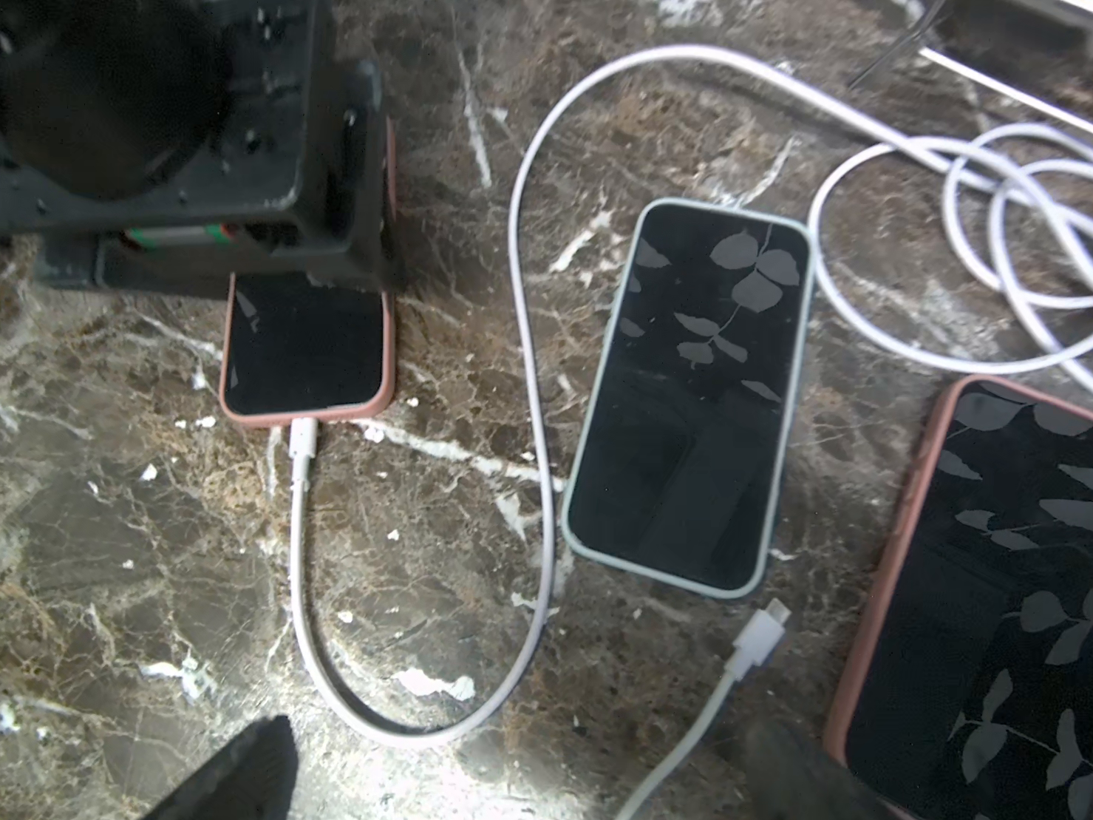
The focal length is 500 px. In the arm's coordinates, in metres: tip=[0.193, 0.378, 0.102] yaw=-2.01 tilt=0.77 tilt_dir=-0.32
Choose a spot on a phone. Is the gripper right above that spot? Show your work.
Phone: at (671, 491)
Where the gripper would land: (543, 682)
Offset right in the picture ≈ 0.048 m
Offset up in the picture ≈ 0.062 m
Picture right, in the arm's axes = (cos(yaw), sin(yaw)) = (cos(-2.01), sin(-2.01)) = (-0.425, -0.905)
Picture up, in the arm's axes = (-sin(yaw), cos(yaw)) = (0.905, -0.425)
Move = offset right × picture right + offset up × picture up = 0.048 × (-0.425, -0.905) + 0.062 × (0.905, -0.425) = (0.036, -0.070) m
New position = tip + move = (0.193, 0.378) + (0.036, -0.070) = (0.229, 0.308) m
Length of the move = √(0.036² + (-0.070)²) = 0.079 m
Lined up (within 0.02 m)? 0.079 ≥ 0.02, so no
